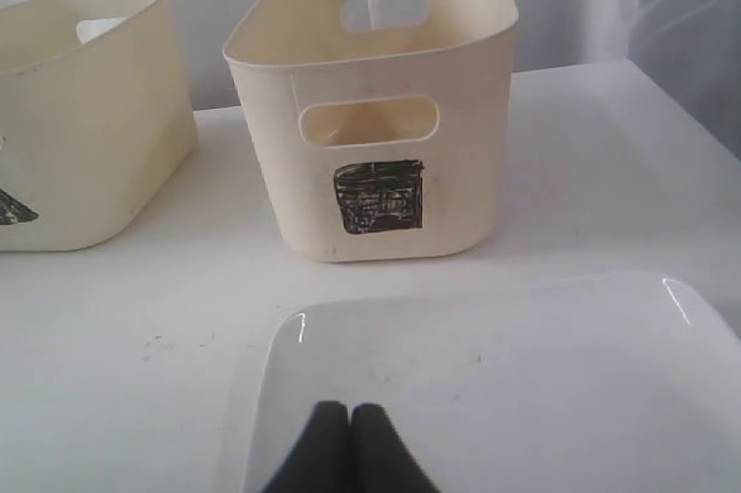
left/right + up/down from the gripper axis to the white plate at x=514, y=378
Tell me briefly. Move the gripper 95 mm right and 101 mm down.
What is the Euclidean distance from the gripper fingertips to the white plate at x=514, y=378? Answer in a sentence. The gap between the jaw tips and the white plate at x=514, y=378 is about 243 mm.
